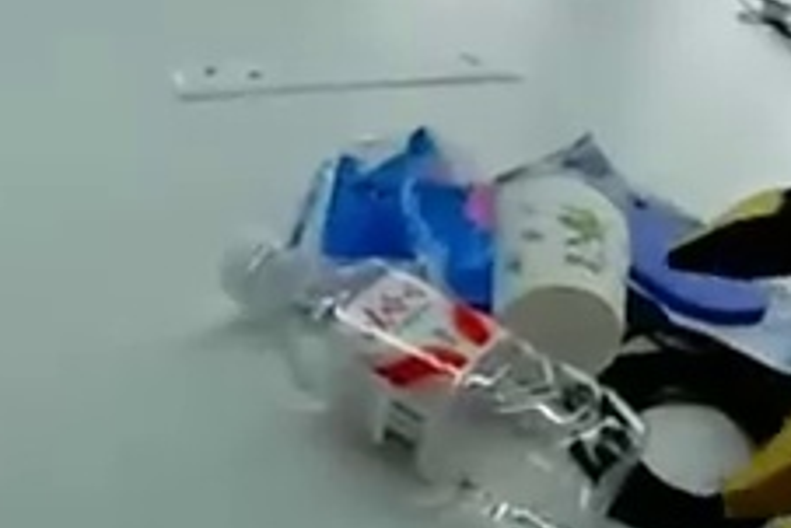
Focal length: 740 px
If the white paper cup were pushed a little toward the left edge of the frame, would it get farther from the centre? no
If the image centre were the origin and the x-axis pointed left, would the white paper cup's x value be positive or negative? negative
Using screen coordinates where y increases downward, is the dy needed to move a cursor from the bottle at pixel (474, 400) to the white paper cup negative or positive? negative
